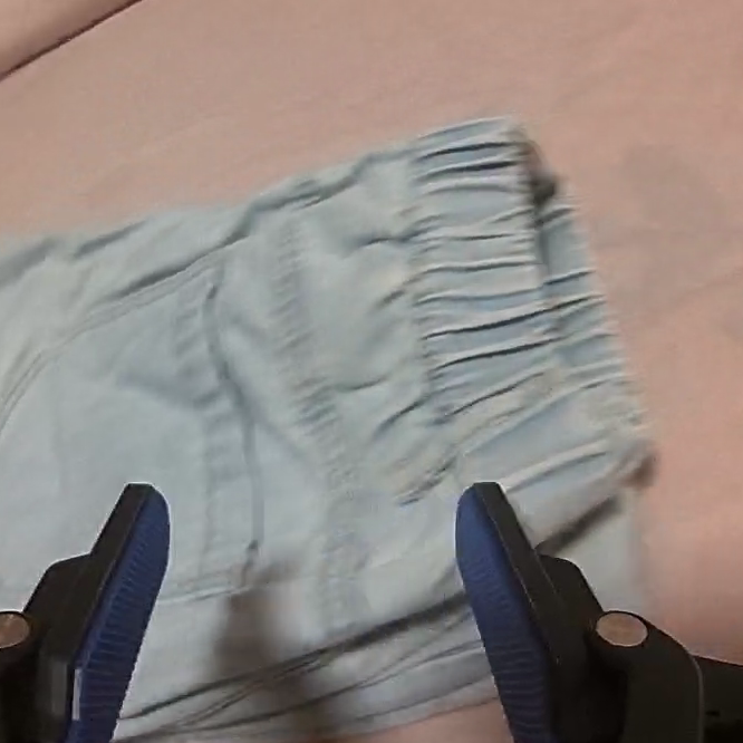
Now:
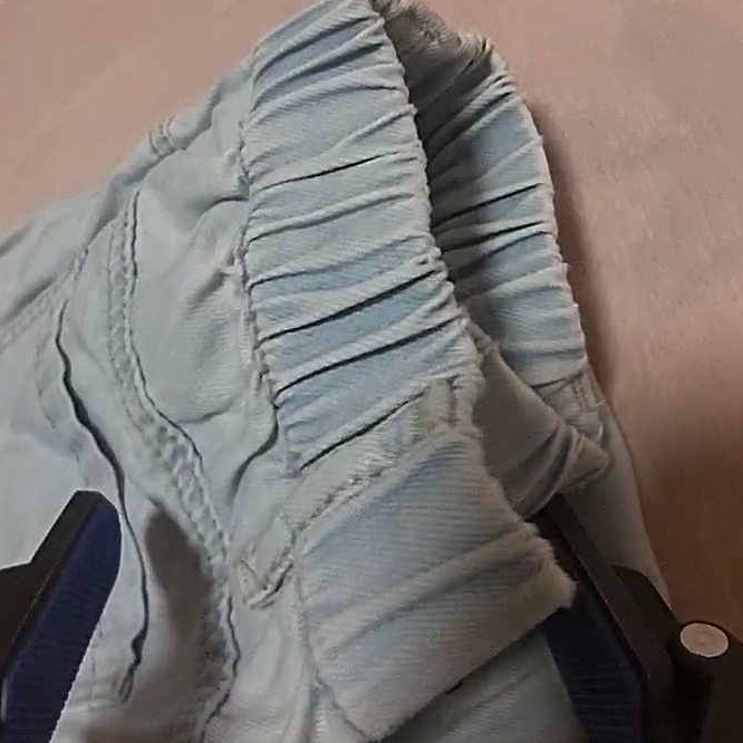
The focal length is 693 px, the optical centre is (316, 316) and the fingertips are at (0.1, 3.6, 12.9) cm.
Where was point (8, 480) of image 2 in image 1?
[107, 426]
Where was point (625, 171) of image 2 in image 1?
[614, 247]
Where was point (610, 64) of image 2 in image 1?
[610, 183]
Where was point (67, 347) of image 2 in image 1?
[217, 322]
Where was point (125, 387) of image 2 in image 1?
[294, 356]
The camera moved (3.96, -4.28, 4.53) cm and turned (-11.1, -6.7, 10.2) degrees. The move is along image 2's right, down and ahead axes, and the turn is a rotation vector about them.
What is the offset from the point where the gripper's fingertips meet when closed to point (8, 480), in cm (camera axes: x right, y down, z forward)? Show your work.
Same point in image 1: (107, 426)
Lens distortion: too large to triangulate
Estimated depth ≈ 15.8 cm
Right of the camera ≈ -7.7 cm
Down from the camera ≈ 4.1 cm
From the fingertips = (right, down, depth) - fingertips = (-7.7, 4.1, 15.8) - (0.1, 3.6, 12.9) = (-7.8, 0.5, 2.9) cm
Is that point where the fingertips would close? no
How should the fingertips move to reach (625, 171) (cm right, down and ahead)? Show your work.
Same point in image 1: (614, 247)
Lens distortion: noticeable, but triangulation still works here
Without the rotation = (614, 247) rotated by (11.1, 6.7, -10.2) degrees = (701, 32)
Shift in y = 32 - 171 = -139 px
Pixels from centre = 32 - 316 = -284 px
Depth = (focal length × move down - pixels from centre × move ahead) / shift = (693 × (-4.28) - (-284) × 4.53) / (-139) = (-2966.04 - (-1286.52)) / (-139) = -1679.52 / (-139) = 12.1 cm
Right of the camera ≈ 5.9 cm
Down from the camera ≈ -2.8 cm
From the fingertips = (right, down, depth) - fingertips = (5.9, -2.8, 12.1) - (0.1, 3.6, 12.9) = (5.8, -6.4, -0.8) cm
Is that point where the fingertips would close? no
